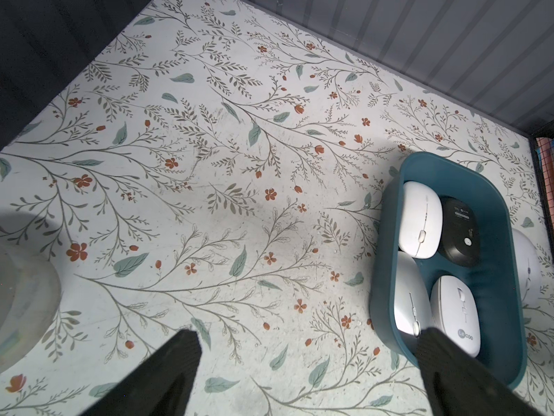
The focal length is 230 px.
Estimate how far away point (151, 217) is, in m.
0.264
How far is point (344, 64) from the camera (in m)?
0.435
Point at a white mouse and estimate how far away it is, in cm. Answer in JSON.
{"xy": [420, 233], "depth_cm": 31.2}
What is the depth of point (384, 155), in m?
0.380
